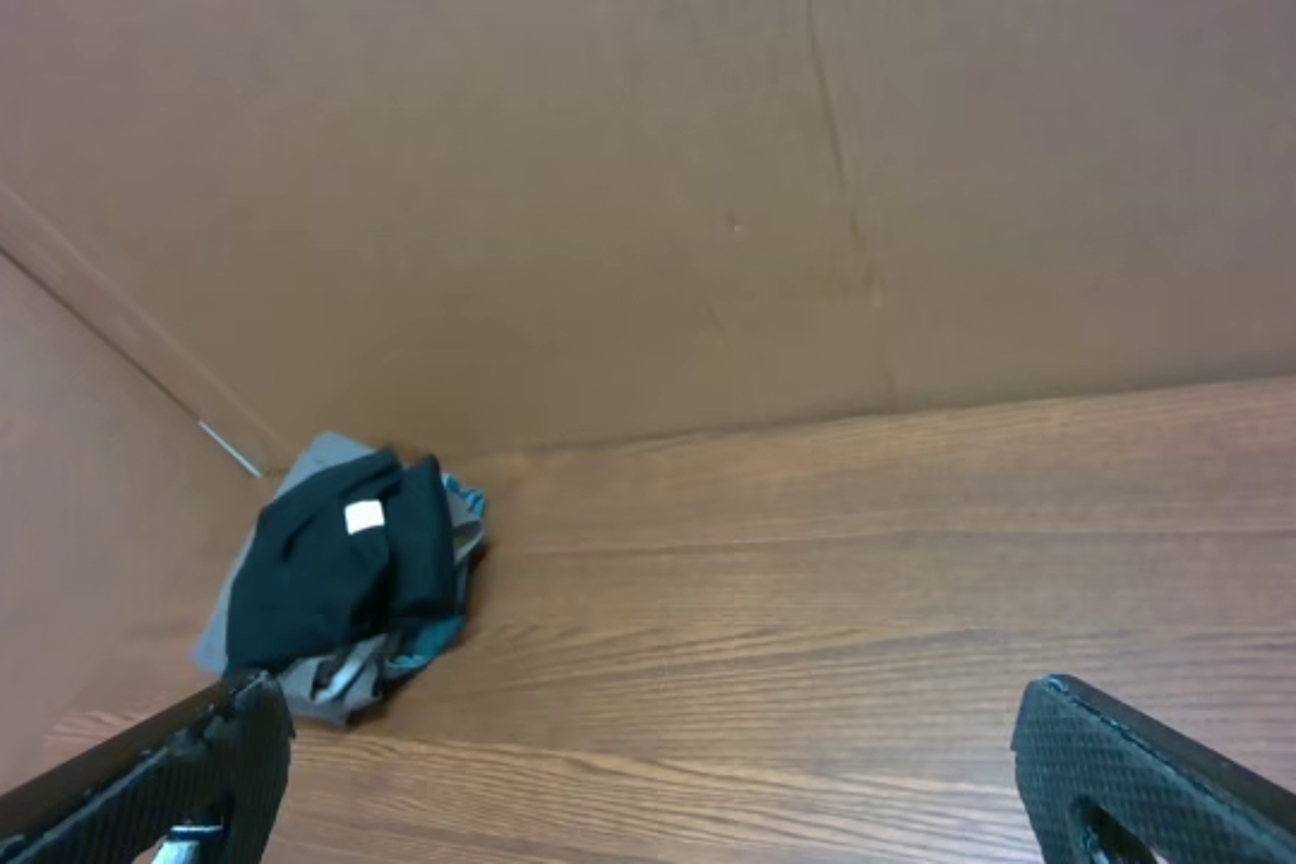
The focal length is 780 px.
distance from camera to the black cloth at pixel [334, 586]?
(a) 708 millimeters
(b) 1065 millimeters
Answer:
(a) 708 millimeters
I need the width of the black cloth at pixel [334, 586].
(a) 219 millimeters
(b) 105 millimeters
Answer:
(a) 219 millimeters
